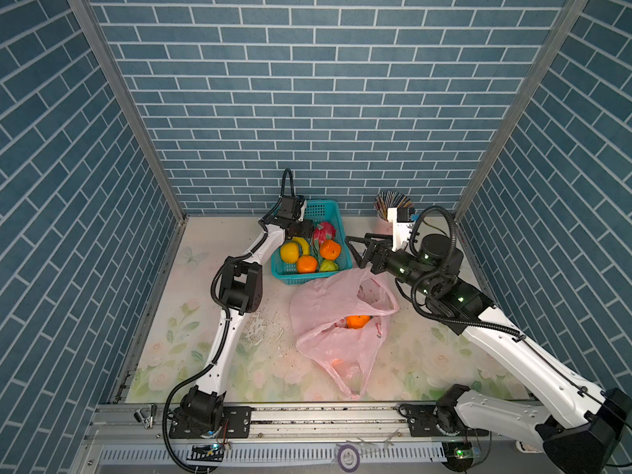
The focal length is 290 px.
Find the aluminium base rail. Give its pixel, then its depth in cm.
(349, 430), 74.7 cm
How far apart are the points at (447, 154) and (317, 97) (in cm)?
51.6
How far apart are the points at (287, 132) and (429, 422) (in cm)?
94.8
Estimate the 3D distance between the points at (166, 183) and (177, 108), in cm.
30.2
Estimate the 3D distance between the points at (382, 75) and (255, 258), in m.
0.64
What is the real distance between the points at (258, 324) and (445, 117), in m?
0.90
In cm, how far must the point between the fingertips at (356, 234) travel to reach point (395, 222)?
10.8
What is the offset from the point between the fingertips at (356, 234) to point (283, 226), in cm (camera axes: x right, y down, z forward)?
-18.2, -2.8, 17.1
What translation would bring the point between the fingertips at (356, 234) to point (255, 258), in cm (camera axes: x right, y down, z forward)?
-24.2, 5.8, 4.7
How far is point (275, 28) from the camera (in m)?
0.75
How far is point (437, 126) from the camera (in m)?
0.97
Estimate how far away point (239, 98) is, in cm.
89.4
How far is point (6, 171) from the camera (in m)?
0.54
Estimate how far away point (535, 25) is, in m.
0.76
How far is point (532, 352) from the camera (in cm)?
44.6
